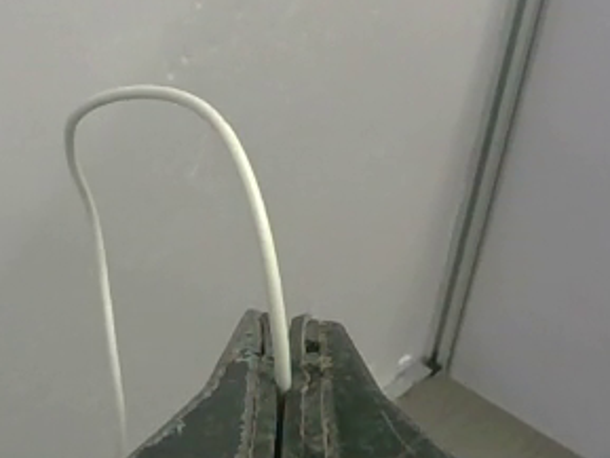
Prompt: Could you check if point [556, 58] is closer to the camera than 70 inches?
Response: yes

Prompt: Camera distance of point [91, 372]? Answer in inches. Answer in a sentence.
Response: I'd say 26.1 inches.

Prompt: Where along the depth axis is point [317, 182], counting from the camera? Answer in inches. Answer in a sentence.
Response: That's 30.9 inches.

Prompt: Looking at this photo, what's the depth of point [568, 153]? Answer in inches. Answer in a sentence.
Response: Its depth is about 37.3 inches.

